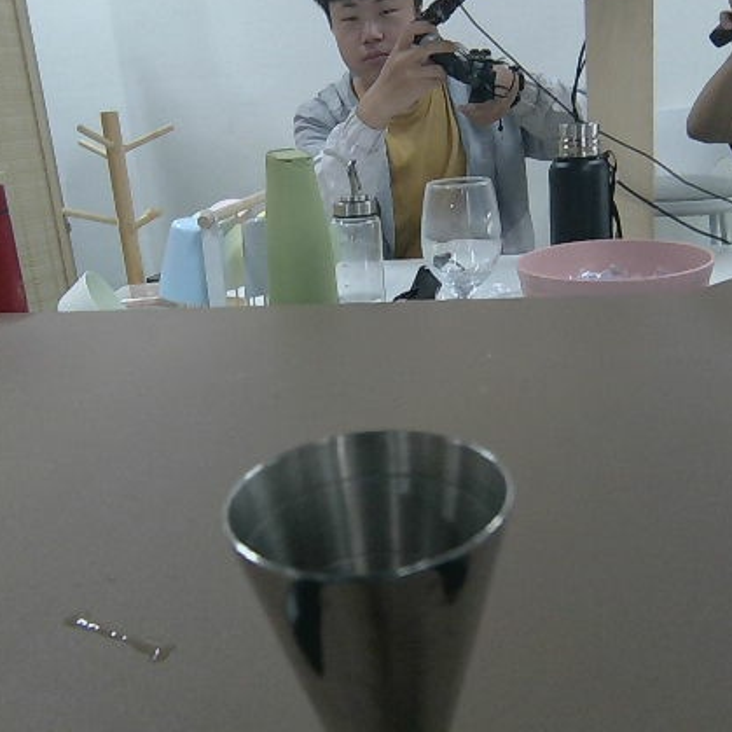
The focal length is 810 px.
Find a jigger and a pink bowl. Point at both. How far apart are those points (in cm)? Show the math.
Jigger: pixel (366, 531), depth ≈ 15.4 cm
Pink bowl: pixel (544, 278), depth ≈ 79.5 cm
Gap in the image plane ≈ 18.1 cm
Depth gap = 79.5 − 15.4 = 64.1 cm
Distance = √(gap in the image plane² + depth gap²) = √(18.1² + 64.1²) = 66.6 cm
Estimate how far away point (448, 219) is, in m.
0.755
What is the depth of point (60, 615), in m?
0.308
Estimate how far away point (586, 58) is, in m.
1.220
